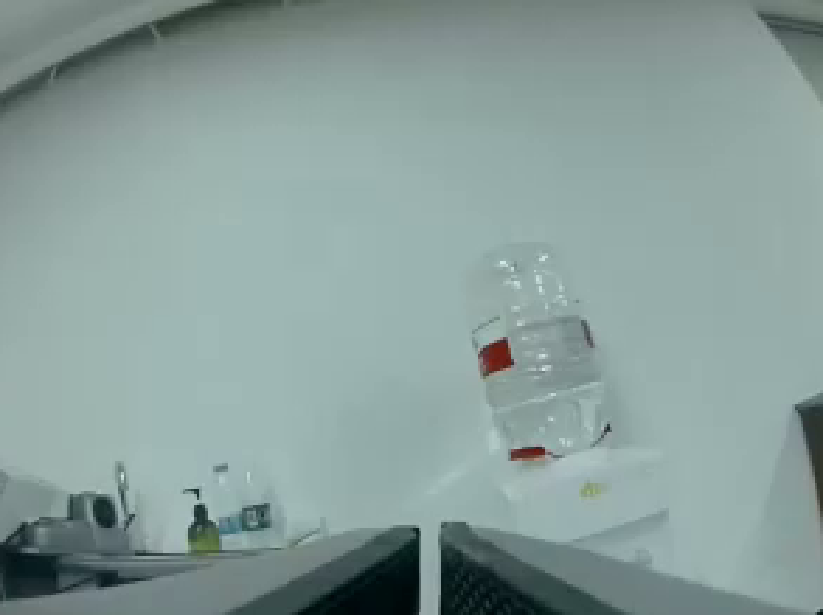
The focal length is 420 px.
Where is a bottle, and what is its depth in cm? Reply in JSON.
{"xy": [529, 332], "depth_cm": 81.8}
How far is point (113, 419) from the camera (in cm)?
106.6
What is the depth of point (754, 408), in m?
1.034
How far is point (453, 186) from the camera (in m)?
1.247
